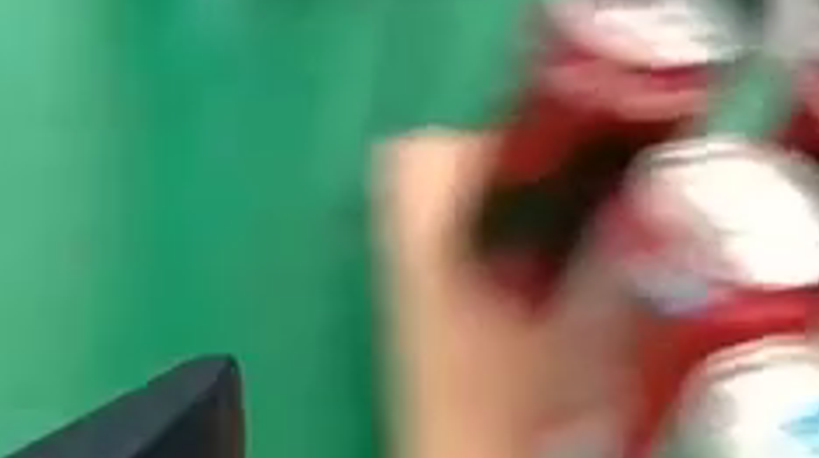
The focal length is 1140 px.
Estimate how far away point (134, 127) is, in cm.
48.0
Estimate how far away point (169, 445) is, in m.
0.087
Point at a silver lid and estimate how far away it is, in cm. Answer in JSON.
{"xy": [799, 414], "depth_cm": 24.6}
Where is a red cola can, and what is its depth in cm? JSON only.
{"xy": [719, 263], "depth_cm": 29.2}
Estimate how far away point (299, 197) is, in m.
0.484
